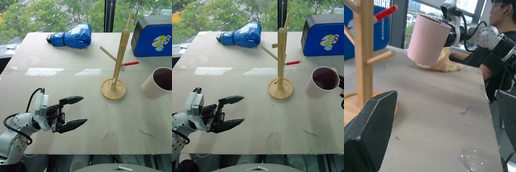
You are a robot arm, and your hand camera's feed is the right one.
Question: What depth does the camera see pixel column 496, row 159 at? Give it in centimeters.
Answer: Around 23.4 cm.

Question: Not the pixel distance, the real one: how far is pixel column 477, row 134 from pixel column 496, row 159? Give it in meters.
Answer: It's about 0.057 m.

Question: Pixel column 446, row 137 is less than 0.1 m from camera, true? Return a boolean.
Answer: False

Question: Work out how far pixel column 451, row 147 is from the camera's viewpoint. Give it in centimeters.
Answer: 23.9 cm or so.

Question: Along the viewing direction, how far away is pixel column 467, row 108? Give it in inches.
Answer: 14.3 in, roughly.

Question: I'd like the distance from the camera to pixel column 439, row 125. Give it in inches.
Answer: 11.2 in.

